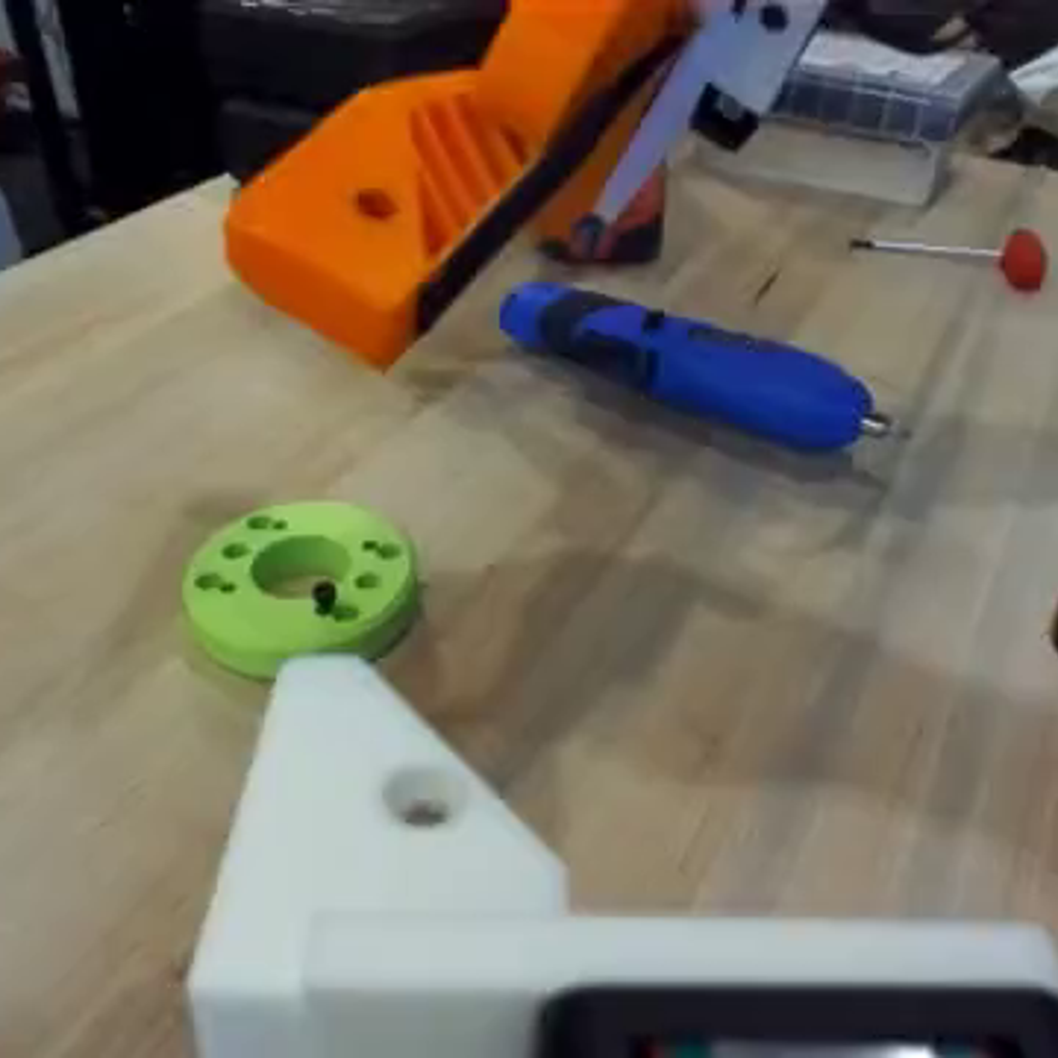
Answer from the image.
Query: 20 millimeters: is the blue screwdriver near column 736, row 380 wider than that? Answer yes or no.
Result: Yes.
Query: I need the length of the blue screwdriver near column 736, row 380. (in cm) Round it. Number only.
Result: 21
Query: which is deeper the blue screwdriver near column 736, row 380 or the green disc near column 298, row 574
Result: blue screwdriver
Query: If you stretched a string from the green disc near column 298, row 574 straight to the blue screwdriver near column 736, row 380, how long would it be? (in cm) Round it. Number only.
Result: 23
